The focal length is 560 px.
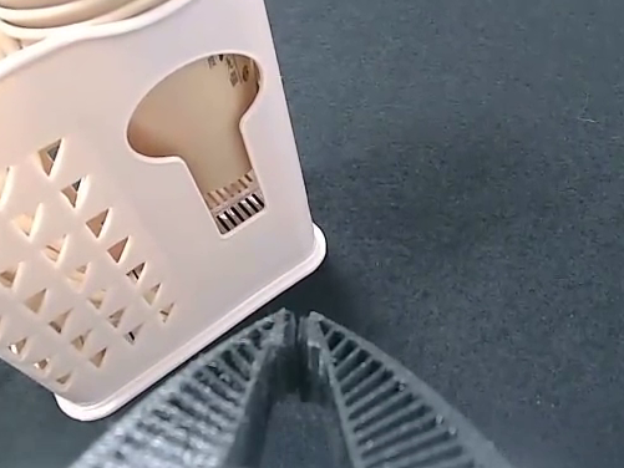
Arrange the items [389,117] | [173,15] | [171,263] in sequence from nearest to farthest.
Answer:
[173,15]
[171,263]
[389,117]

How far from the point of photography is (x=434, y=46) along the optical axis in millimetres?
337

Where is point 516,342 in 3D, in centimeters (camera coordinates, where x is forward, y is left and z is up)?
(22.7, -8.2, -4.4)

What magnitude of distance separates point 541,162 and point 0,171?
0.23 m

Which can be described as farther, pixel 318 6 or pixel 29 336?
pixel 318 6

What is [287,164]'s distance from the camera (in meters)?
0.22

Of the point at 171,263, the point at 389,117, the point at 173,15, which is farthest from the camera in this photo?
the point at 389,117

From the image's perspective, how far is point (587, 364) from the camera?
21.8 centimetres

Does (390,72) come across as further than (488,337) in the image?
Yes

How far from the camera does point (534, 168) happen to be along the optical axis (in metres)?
0.27

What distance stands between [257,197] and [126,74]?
78 mm

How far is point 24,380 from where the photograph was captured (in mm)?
261

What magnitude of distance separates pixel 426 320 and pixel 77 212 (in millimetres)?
143

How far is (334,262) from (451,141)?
9.3 centimetres

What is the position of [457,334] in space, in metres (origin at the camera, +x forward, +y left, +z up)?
(0.234, -0.060, -0.042)

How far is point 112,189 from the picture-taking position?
0.591ft

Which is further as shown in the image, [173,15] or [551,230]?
[551,230]

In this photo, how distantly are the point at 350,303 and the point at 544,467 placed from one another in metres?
0.10

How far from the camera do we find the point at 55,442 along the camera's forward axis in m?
0.24

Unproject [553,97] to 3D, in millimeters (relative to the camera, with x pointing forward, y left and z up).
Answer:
(298, -129, 73)

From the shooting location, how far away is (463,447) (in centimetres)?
8.8

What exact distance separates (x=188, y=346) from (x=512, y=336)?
137mm

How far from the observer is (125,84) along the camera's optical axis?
15.9cm
